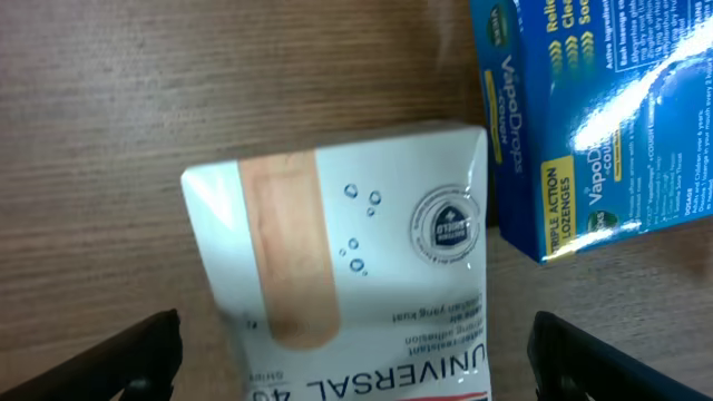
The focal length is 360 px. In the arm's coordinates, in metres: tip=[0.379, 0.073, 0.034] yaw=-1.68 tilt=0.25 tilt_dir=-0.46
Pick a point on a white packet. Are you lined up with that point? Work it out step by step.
White packet: at (340, 227)
Where the gripper would land: (353, 319)
Gap right in the image ~ -0.003 m
Gap up in the image ~ 0.027 m
Image right, in the arm's axes = (cos(yaw), sin(yaw)) = (cos(-1.68), sin(-1.68)) = (-0.109, -0.994)
Image up, in the arm's axes = (-sin(yaw), cos(yaw)) = (0.994, -0.109)
Move = gap right * image right + gap up * image up = -0.003 * (-0.109, -0.994) + 0.027 * (0.994, -0.109) = (0.027, 0.000) m
Goal = tip + move = (0.379, 0.073) + (0.027, 0.000) = (0.406, 0.073) m
Distance to move = sqrt(0.027**2 + 0.000**2) = 0.027 m
Lined up (within 0.02 m)? 0.027 >= 0.02, so no
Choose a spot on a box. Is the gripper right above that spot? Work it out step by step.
Box: at (597, 65)
Where the gripper would land: (353, 319)
Gap right in the image ~ 0.071 m
Gap up in the image ~ 0.070 m
Image right, in the arm's axes = (cos(yaw), sin(yaw)) = (cos(-1.68), sin(-1.68)) = (-0.109, -0.994)
Image up, in the arm's axes = (-sin(yaw), cos(yaw)) = (0.994, -0.109)
Move = gap right * image right + gap up * image up = 0.071 * (-0.109, -0.994) + 0.070 * (0.994, -0.109) = (0.062, -0.078) m
Goal = tip + move = (0.379, 0.073) + (0.062, -0.078) = (0.441, -0.005) m
Distance to move = sqrt(0.062**2 + (-0.078)**2) = 0.100 m
Lined up (within 0.02 m)? 0.100 >= 0.02, so no
